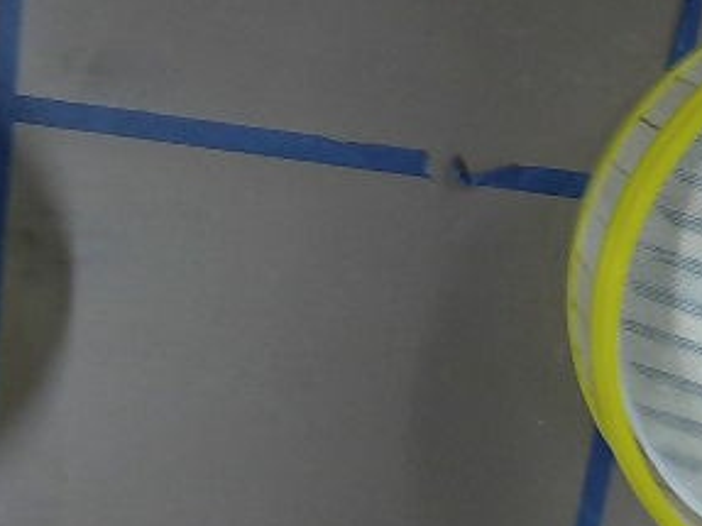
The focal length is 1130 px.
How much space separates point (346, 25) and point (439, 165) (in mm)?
60

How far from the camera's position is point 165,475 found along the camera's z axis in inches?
17.52

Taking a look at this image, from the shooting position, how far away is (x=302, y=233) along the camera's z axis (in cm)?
41.8

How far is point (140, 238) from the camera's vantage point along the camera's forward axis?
0.422m

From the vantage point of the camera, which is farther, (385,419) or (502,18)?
(385,419)

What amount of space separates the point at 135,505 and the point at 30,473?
4.2 cm

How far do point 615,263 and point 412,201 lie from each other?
0.091 metres

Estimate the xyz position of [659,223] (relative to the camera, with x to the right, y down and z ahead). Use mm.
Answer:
(106, -13, 382)

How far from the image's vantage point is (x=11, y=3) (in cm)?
40.4

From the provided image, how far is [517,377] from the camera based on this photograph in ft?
1.401

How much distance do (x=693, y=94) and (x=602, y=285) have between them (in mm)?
66

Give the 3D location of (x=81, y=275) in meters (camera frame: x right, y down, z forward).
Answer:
(-0.099, 0.004, 0.427)

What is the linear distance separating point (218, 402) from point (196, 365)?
0.017 meters

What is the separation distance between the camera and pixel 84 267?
0.426 metres

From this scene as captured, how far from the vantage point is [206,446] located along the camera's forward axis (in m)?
0.441

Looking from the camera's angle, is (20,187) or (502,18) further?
(20,187)

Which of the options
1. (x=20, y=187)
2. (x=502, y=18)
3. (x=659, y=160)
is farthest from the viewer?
(x=20, y=187)

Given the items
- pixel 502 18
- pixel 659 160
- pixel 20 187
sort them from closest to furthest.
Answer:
pixel 659 160 < pixel 502 18 < pixel 20 187

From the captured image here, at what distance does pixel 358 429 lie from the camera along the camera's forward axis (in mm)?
436

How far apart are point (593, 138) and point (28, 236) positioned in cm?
20.9

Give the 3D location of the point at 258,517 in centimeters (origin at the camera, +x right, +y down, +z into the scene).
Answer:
(-3.6, 9.9, 44.7)

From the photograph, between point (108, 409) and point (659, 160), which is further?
point (108, 409)

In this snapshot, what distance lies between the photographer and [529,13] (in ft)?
1.289
